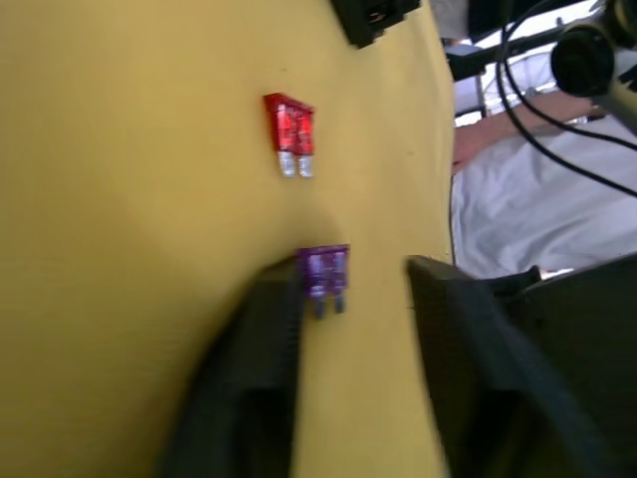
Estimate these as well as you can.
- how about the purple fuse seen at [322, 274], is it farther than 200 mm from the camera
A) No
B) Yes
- A)
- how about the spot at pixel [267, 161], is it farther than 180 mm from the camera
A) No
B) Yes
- A)
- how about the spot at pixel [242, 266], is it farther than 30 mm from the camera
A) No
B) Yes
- B)
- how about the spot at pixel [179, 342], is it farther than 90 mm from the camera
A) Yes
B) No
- B)
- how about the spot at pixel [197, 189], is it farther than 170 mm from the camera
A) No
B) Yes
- A)
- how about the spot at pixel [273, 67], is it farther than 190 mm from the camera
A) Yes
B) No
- B)
